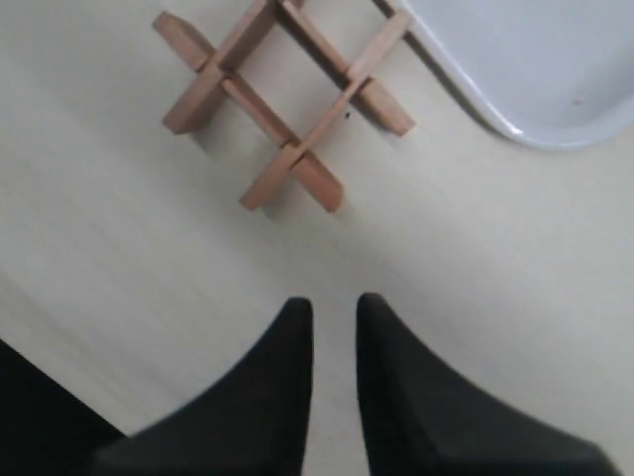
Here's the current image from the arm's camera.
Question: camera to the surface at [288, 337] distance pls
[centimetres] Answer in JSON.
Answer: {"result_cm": 9.4}

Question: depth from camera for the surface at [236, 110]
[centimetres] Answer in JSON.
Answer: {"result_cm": 16.7}

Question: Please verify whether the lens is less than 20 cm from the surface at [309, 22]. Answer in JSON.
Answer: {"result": true}

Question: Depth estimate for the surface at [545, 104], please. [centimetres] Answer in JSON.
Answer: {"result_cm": 16.0}

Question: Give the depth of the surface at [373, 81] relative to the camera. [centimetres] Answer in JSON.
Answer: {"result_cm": 16.1}

